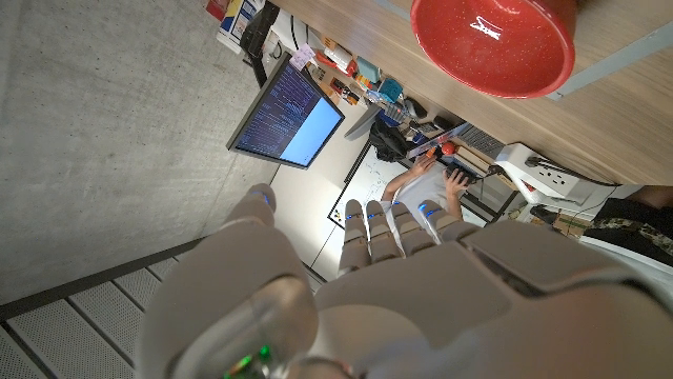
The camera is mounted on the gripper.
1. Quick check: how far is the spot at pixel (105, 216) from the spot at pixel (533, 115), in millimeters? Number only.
1775
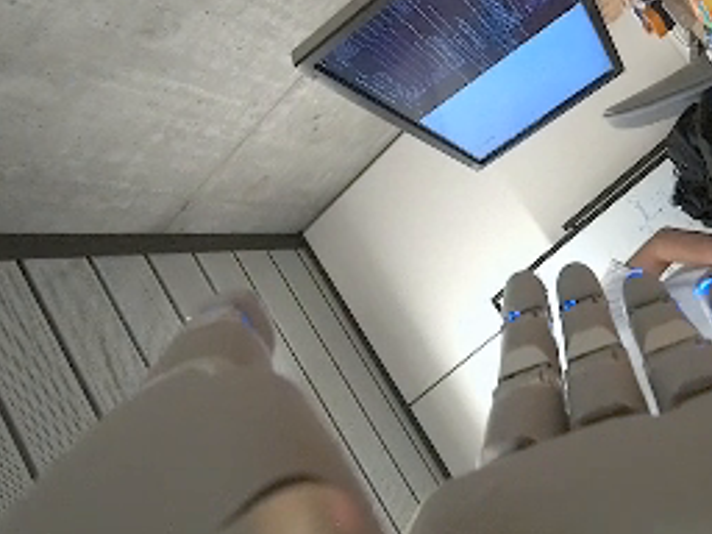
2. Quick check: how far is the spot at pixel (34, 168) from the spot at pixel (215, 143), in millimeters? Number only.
493
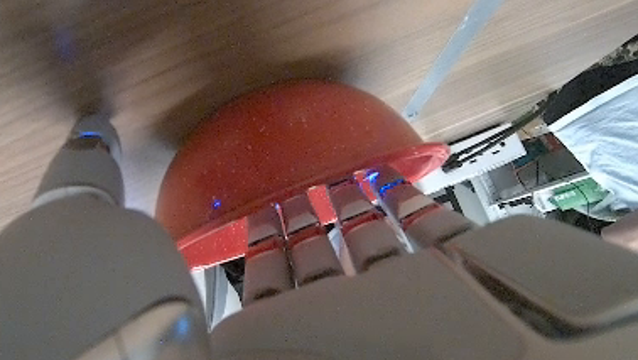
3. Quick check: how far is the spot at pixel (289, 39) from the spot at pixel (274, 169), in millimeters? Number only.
50
